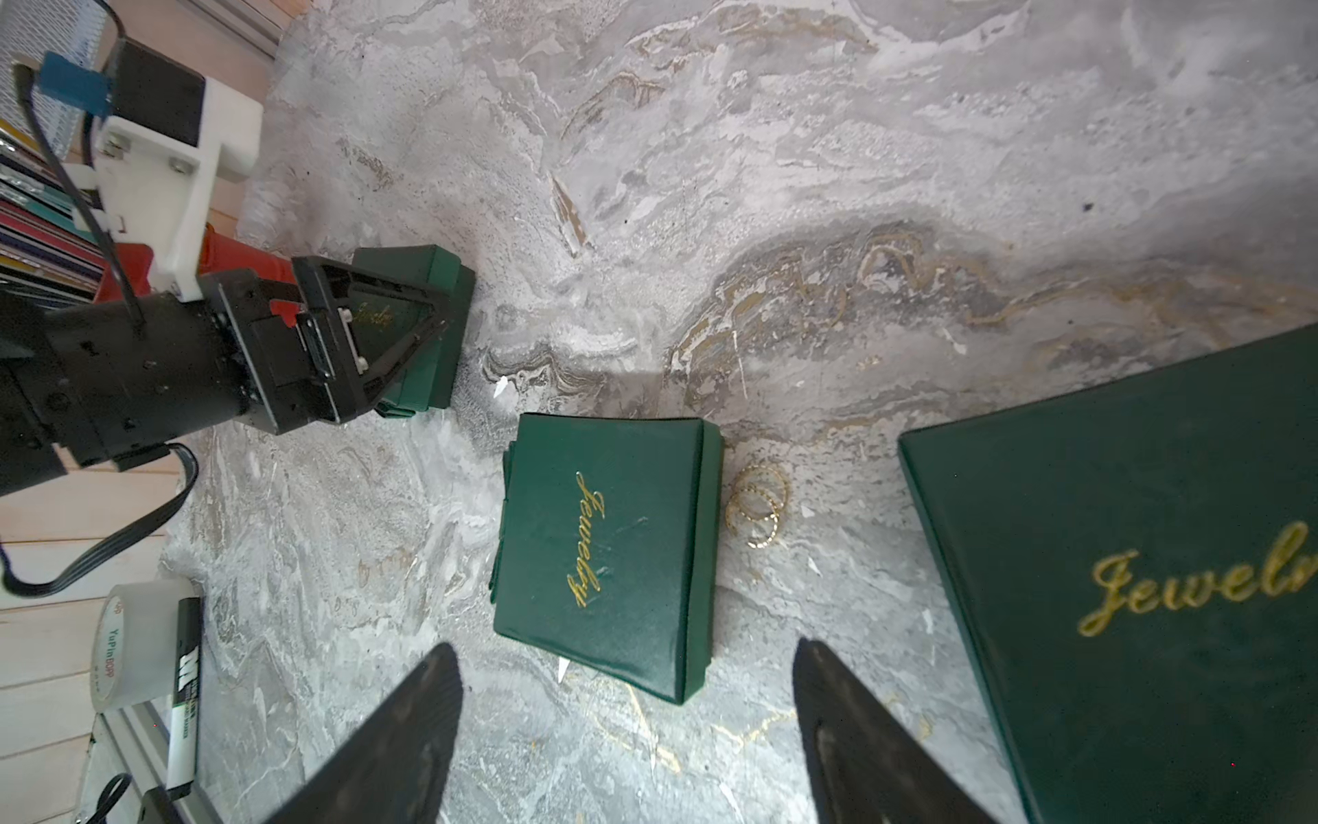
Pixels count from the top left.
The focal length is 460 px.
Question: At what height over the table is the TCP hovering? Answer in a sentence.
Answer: The tips are 90 mm up.

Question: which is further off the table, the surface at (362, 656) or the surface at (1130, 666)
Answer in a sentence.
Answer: It's the surface at (1130, 666).

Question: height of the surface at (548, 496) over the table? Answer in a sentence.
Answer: It's 35 mm up.

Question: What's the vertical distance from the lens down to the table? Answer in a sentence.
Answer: The camera is at 179 mm.

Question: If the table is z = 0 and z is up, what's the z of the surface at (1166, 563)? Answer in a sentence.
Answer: It's 35 mm up.

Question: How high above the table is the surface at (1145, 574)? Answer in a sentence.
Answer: It's 35 mm up.

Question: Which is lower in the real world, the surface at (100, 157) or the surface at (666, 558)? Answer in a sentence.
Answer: The surface at (666, 558) is lower.

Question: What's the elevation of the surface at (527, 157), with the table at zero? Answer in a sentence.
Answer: Its height is 0 mm.

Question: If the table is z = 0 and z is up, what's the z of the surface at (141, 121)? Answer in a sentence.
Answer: Its height is 143 mm.

